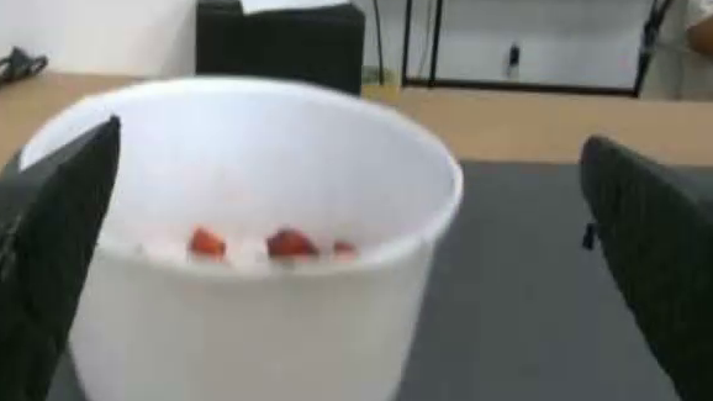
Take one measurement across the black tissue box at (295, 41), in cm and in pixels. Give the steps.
Real size ≈ 20.0 cm
Opposite edges: (196, 29), (362, 50)
Apparent size = sqrt((362 - 196)^2 + (50 - 29)^2) = 167 px
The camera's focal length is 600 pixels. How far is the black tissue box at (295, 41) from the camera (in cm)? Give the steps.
Depth = focal length * real size / apparent size = 600 * 20.0 / 167 = 71.9 cm
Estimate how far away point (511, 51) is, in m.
3.168
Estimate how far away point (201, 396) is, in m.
0.269
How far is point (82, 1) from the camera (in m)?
0.802
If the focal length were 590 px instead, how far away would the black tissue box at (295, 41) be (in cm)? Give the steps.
Depth = focal length * real size / apparent size = 590 * 20.0 / 167 = 70.7 cm
